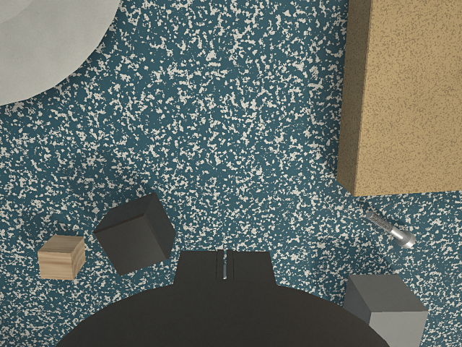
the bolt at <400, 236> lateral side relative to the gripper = Right
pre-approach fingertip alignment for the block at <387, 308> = Right: 13.3 centimetres, down: 12.2 centimetres
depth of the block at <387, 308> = 25.6 centimetres
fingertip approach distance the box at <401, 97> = 11.4 centimetres
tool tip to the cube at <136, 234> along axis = 10.2 centimetres
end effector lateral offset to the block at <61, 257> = Left: 13.3 centimetres
